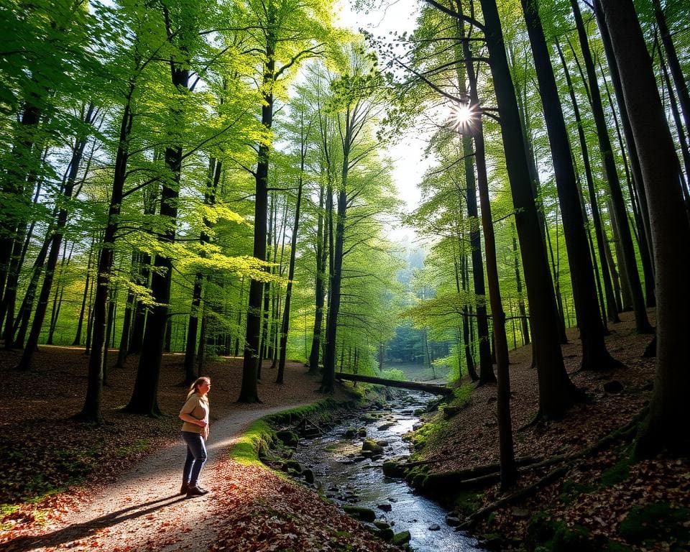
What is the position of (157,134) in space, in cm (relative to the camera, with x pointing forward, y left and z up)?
(791, 454, 341)

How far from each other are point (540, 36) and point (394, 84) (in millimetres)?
5973

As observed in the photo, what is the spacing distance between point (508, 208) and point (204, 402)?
504 inches

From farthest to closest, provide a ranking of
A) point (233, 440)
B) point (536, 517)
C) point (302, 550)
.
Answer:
point (233, 440) → point (536, 517) → point (302, 550)

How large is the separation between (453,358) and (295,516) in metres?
22.2

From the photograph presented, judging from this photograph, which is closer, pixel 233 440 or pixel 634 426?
pixel 634 426

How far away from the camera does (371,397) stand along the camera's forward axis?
23.7m

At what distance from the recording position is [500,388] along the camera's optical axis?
236 inches

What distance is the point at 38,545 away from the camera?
393 centimetres

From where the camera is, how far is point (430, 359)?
54625 millimetres

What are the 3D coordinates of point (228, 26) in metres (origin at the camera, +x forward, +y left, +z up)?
(9.77, 3.46, 7.43)

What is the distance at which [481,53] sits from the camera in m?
9.36

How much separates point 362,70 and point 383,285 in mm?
13873

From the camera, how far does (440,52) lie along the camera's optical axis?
599 cm

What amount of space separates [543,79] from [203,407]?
460 inches

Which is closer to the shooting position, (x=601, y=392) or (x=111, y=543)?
(x=111, y=543)

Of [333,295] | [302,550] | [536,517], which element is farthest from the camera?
[333,295]

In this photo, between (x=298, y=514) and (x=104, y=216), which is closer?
(x=298, y=514)

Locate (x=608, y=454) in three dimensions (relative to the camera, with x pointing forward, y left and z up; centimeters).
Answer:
(518, -417, -283)

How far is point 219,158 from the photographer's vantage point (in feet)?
33.1

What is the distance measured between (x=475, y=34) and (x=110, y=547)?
1450 centimetres

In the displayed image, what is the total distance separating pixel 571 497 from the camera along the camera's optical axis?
4922 mm

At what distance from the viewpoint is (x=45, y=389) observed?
11.0 m
